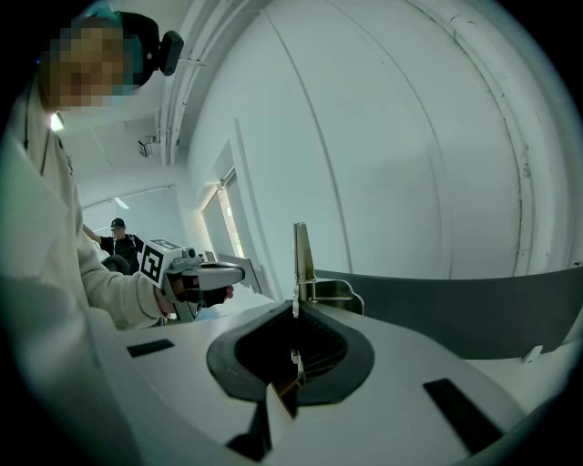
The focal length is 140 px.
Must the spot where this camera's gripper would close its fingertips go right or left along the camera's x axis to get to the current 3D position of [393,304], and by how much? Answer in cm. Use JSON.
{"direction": "right", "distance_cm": 23.9}

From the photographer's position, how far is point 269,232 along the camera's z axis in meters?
0.723

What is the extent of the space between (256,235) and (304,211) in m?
0.368

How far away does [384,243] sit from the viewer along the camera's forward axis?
0.353 meters

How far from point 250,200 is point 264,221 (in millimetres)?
146

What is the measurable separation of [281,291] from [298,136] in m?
0.807

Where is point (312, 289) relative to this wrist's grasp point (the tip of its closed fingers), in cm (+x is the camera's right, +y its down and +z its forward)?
(2.5, 0.1, 1.5)

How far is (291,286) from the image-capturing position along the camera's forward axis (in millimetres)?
716

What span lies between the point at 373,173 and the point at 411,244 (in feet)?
0.714

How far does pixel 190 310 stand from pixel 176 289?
0.051m

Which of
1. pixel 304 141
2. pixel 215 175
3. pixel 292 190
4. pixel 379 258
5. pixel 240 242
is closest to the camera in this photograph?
pixel 379 258

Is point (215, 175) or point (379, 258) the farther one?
point (215, 175)

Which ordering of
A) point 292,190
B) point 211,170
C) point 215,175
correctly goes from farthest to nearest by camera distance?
1. point 215,175
2. point 211,170
3. point 292,190

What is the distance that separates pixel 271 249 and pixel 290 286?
0.225m

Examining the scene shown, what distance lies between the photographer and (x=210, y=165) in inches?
43.18

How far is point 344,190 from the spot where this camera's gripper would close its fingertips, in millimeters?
380

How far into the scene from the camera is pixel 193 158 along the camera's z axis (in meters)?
1.677

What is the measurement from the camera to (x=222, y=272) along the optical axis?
21.1 cm

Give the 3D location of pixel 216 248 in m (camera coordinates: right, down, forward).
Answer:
(-1.322, 0.279, 2.178)

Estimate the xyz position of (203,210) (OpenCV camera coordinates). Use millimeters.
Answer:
(-1657, -392, 2267)

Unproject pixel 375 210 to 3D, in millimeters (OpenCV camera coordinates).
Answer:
(232, -59, 350)

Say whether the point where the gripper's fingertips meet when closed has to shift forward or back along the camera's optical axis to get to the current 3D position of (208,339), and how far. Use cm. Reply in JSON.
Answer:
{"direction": "back", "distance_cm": 5.7}

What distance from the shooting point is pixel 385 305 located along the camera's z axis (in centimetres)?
26.7

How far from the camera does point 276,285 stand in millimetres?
789

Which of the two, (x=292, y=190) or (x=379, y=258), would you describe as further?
(x=292, y=190)

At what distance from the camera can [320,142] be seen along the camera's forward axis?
40.4 cm

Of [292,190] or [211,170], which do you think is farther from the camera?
[211,170]
